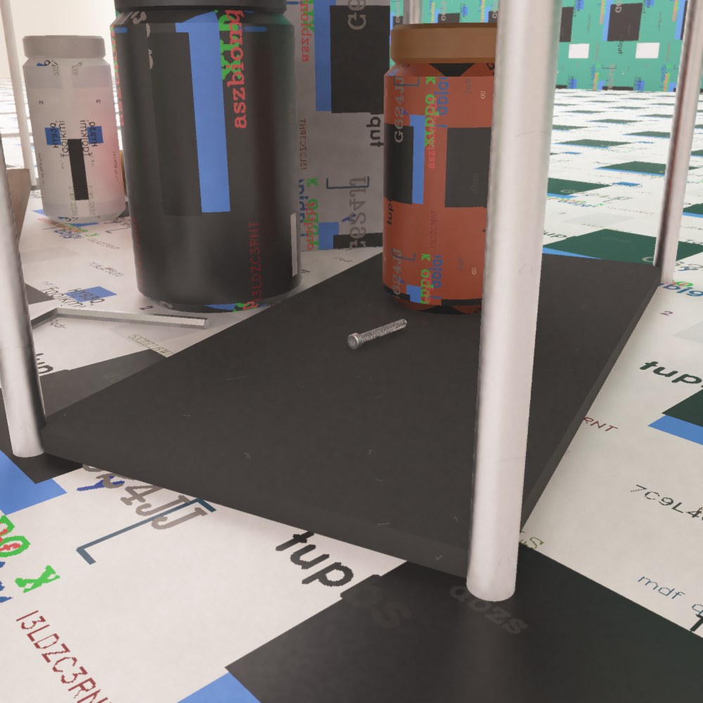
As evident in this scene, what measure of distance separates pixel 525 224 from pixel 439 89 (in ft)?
0.60

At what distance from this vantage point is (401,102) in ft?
1.07

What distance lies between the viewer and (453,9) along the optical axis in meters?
3.04

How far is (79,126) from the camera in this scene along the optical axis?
0.56m

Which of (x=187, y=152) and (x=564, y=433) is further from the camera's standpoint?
(x=187, y=152)

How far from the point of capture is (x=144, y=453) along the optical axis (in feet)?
0.76

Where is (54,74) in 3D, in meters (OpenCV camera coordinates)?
(-0.208, -0.194, 0.549)

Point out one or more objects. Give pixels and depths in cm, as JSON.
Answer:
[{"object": "hex key", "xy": [118, 317], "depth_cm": 37.0}, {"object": "jar", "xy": [74, 127], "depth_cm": 56.3}]

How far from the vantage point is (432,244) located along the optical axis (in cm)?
33.8

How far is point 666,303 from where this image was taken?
1.295 ft

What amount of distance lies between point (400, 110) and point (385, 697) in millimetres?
244

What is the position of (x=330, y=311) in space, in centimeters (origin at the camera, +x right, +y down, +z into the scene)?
(-0.9, -1.9, 36.0)

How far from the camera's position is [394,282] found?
358 mm

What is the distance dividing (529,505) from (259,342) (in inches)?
5.73

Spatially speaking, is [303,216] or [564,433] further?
[303,216]

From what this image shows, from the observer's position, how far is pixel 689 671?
160 millimetres

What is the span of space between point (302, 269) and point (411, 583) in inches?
11.66

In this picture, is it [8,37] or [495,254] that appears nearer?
[495,254]
